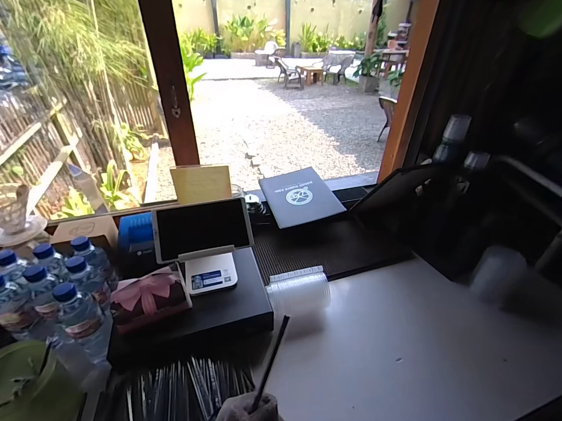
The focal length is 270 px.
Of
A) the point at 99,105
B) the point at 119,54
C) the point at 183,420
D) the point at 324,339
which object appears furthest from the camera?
the point at 99,105

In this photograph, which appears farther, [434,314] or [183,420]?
[434,314]

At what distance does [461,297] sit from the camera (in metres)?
0.751

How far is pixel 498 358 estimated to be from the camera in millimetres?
654

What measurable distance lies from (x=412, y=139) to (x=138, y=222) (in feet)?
2.957

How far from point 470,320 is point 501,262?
17.7 centimetres

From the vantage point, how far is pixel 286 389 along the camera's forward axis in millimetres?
593

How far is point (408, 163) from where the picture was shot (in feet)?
3.227

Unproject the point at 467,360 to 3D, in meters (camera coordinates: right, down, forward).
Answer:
(0.490, 0.396, 0.721)

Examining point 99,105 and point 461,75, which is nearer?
point 461,75

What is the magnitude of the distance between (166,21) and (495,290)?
1037mm

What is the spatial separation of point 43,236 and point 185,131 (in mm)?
428

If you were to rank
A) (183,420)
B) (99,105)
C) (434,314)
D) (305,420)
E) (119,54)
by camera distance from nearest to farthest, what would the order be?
(183,420) < (305,420) < (434,314) < (119,54) < (99,105)

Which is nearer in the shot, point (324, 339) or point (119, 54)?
point (324, 339)

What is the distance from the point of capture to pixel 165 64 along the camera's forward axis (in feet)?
2.227

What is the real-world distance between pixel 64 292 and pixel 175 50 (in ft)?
1.924

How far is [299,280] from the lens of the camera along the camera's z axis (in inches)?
27.19

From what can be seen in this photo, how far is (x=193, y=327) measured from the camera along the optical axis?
23.36 inches

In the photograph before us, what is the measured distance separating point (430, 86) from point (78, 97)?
263.7cm

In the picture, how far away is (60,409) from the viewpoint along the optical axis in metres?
0.504

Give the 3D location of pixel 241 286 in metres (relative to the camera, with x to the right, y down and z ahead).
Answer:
(-0.095, 0.183, 0.658)

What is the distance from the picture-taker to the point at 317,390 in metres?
0.572

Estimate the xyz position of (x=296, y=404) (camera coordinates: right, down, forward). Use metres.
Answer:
(0.032, 0.408, 0.575)
